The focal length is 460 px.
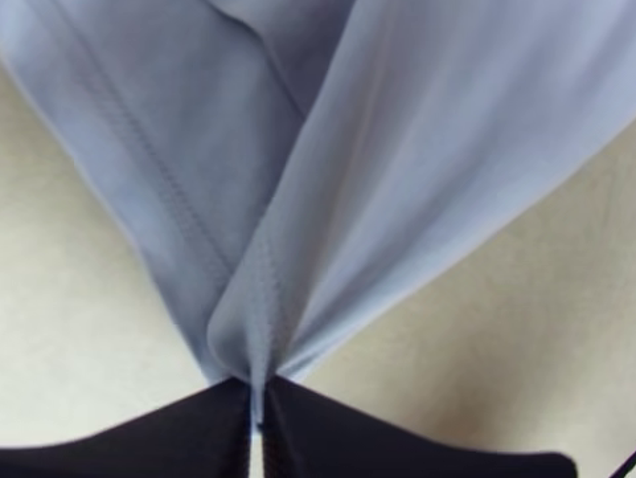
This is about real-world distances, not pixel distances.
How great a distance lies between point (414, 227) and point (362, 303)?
0.025 metres

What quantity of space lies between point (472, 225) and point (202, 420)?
0.094 metres

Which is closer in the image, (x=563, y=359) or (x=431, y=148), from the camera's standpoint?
(x=431, y=148)

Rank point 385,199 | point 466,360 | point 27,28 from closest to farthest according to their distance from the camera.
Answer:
point 27,28 < point 385,199 < point 466,360

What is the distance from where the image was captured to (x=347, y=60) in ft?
0.354

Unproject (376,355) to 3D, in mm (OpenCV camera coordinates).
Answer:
(18, 34, 131)

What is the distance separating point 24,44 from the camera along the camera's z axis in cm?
8.5

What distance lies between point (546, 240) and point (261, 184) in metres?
0.098

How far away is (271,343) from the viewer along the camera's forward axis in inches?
4.44

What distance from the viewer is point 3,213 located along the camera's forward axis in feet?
0.302

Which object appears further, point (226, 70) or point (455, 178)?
point (455, 178)

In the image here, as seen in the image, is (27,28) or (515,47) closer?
(27,28)

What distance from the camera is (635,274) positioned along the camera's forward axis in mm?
165

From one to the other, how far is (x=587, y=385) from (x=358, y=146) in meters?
0.153

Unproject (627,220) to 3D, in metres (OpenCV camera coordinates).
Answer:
(0.127, -0.009, 0.155)

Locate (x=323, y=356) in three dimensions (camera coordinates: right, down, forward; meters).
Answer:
(0.002, 0.032, 0.122)

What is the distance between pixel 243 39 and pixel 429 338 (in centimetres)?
9.9

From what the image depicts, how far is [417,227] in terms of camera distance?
4.87 inches

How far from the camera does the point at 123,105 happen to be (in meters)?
0.097

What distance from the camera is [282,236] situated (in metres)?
0.112

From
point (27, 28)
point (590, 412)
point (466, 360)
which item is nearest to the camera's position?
point (27, 28)

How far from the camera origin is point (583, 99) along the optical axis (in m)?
0.135
